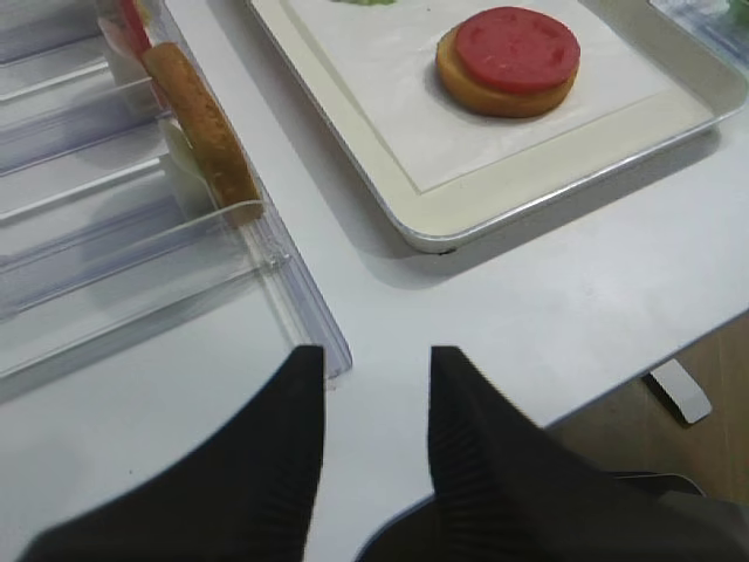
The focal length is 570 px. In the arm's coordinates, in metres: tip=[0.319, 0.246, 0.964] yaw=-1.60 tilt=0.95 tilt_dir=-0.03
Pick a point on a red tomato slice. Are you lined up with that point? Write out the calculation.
Red tomato slice: at (516, 49)
Going straight down, the gripper lands at: (380, 514)
Offset right in the image: about 0.096 m
Offset up in the image: about 0.279 m
Image right, in the arm's axes = (cos(yaw), sin(yaw)) = (cos(-1.60), sin(-1.60)) = (-0.029, -1.000)
Image up, in the arm's axes = (-sin(yaw), cos(yaw)) = (1.000, -0.029)
Move = offset right * image right + offset up * image up = 0.096 * (-0.029, -1.000) + 0.279 * (1.000, -0.029) = (0.276, -0.104) m
Target = tip + move = (0.319, 0.246) + (0.276, -0.104) = (0.595, 0.142) m
Length of the move = sqrt(0.276^2 + (-0.104)^2) = 0.295 m
Lined up (within 0.02 m)? 0.295 >= 0.02, so no
